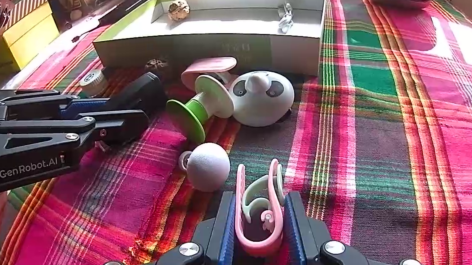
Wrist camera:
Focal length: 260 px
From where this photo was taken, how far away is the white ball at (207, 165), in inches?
About 5.0 inches

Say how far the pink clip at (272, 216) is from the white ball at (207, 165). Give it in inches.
About 1.6 inches

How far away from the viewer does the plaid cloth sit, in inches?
About 5.7 inches

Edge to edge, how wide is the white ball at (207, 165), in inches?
About 0.9 inches

